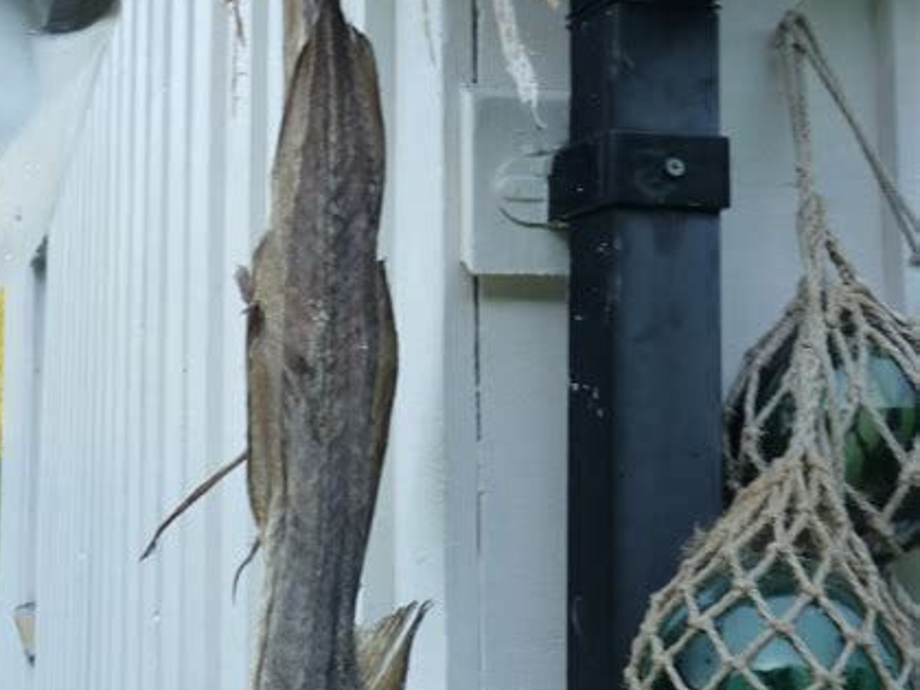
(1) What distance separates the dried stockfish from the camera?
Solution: roughly 38.1 inches
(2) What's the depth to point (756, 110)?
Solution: roughly 47.4 inches
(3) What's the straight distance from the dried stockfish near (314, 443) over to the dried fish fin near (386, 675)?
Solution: roughly 4.7 inches
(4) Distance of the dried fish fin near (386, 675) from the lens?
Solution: roughly 39.2 inches
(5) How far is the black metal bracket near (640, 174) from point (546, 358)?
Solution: roughly 5.6 inches
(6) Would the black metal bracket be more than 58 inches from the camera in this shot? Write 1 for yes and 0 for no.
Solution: 0
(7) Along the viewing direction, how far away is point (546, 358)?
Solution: roughly 46.1 inches
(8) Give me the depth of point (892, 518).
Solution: roughly 42.0 inches
